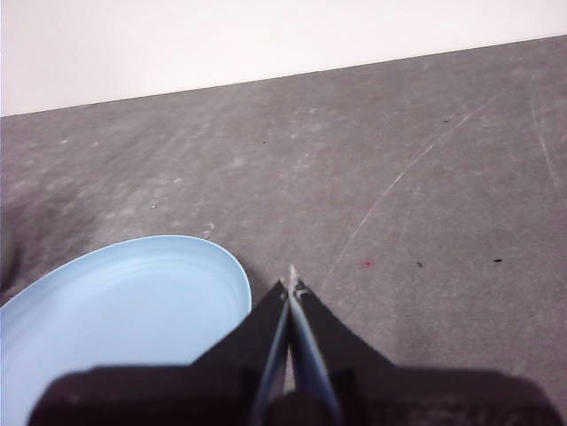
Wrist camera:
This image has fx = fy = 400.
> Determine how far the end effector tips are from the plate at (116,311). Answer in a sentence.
It measures 0.224 m.
